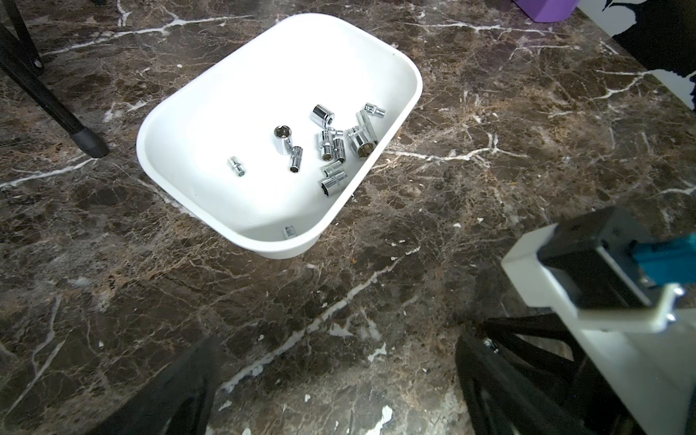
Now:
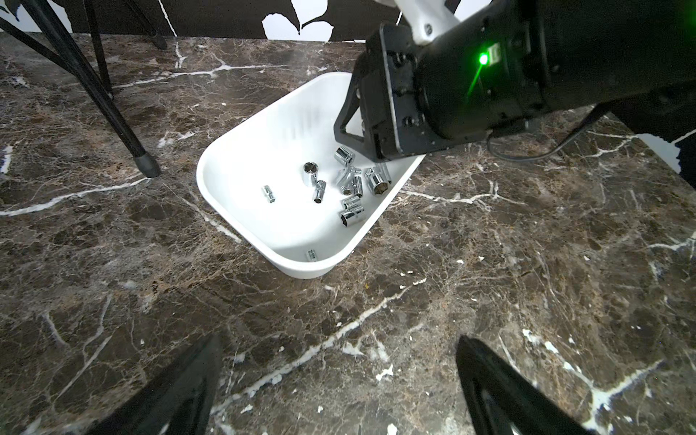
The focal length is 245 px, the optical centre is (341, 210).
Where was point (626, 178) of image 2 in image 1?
[638, 119]
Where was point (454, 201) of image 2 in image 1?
[449, 159]
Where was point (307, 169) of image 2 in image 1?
[279, 134]
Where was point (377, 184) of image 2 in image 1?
[361, 145]
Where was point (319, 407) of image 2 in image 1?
[306, 396]
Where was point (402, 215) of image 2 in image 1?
[391, 179]
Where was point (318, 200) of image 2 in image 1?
[294, 169]
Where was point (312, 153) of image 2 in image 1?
[286, 115]
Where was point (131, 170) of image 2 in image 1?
[73, 150]
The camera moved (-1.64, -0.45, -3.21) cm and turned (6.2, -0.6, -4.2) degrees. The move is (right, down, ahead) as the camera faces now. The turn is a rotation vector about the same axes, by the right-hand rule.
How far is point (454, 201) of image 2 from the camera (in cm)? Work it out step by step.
In image 1: (449, 159)
Lens distortion: small
Without the rotation = (449, 159) rotated by (-6.2, 0.6, 4.2) degrees = (453, 194)
Parallax in y = 194 - 201 = -7 px, too small to triangulate
Depth ≈ 32.7 cm
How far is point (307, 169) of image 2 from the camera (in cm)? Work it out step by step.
In image 1: (279, 134)
Lens distortion: small
Without the rotation = (279, 134) rotated by (-6.2, 0.6, 4.2) degrees = (288, 158)
Parallax in x = 288 - 307 = -19 px
Pixels from centre = 288 - 341 = -53 px
Depth = (focal length · move right - pixels from centre · move ahead) / parallax = (245 · (-1.64) - (-53) · (-3.21)) / (-19) = (-401.8 - 170.13) / (-19) = -571.93 / (-19) = 30.1 cm
